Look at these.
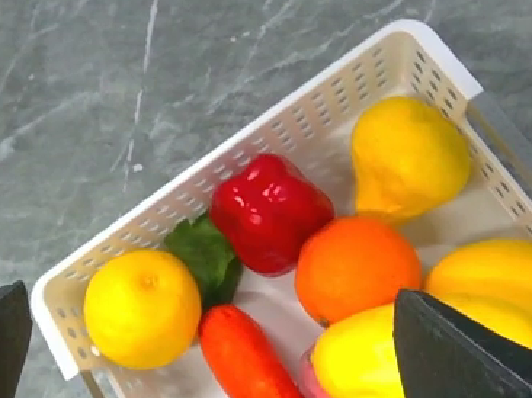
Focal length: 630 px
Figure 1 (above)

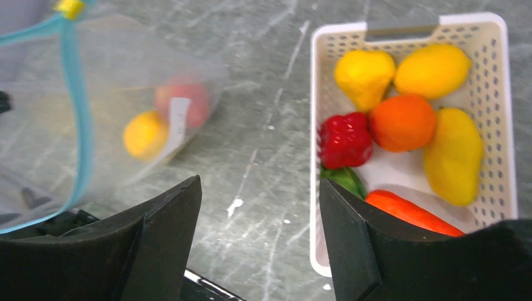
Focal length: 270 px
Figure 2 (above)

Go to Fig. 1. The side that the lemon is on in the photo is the left.
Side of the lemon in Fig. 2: right.
